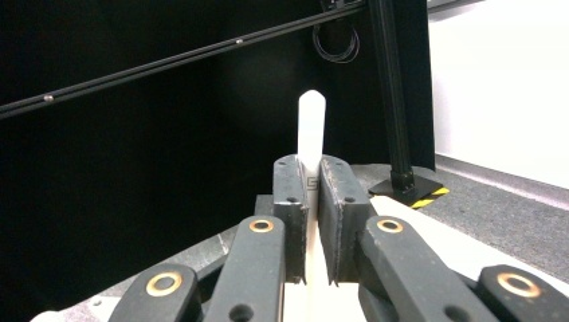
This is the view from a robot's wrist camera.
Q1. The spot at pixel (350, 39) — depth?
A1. Roughly 147.0 cm

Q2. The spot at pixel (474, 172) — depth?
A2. Roughly 159.8 cm

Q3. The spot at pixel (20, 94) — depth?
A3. Roughly 102.8 cm

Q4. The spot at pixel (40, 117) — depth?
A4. Roughly 108.4 cm

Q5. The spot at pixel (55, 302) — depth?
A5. Roughly 131.2 cm

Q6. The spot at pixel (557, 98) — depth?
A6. Roughly 114.4 cm

